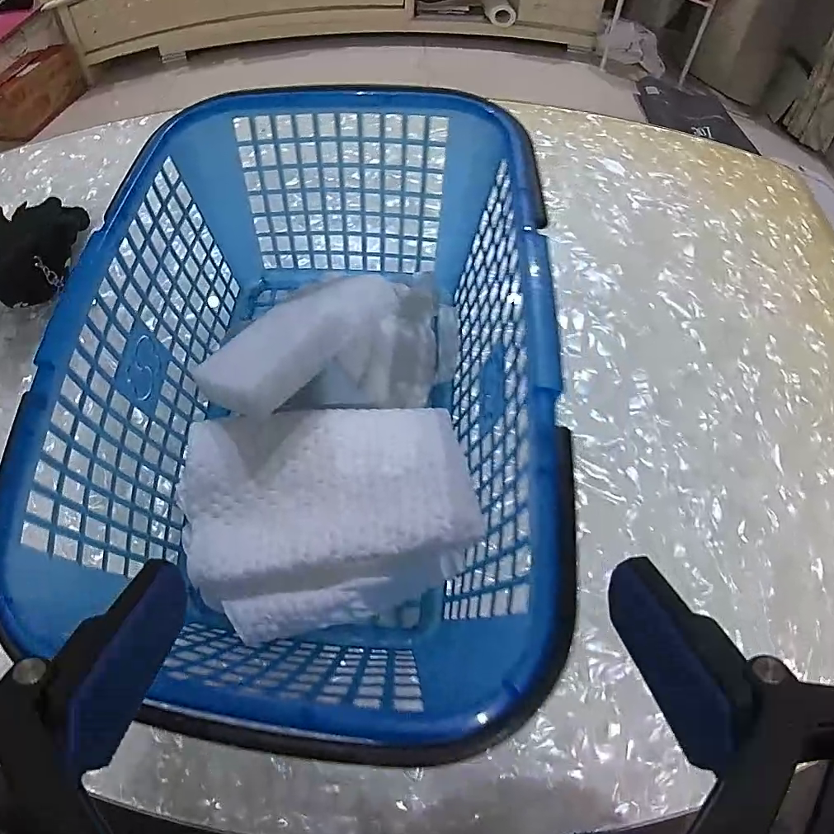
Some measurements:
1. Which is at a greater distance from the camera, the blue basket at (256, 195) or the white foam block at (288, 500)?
The blue basket.
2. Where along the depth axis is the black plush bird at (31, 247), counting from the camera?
284mm.
